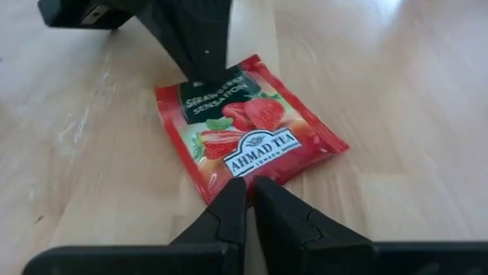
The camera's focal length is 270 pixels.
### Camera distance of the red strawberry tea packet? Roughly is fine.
The depth is 4 inches.

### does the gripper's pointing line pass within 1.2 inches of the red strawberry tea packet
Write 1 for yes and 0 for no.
1

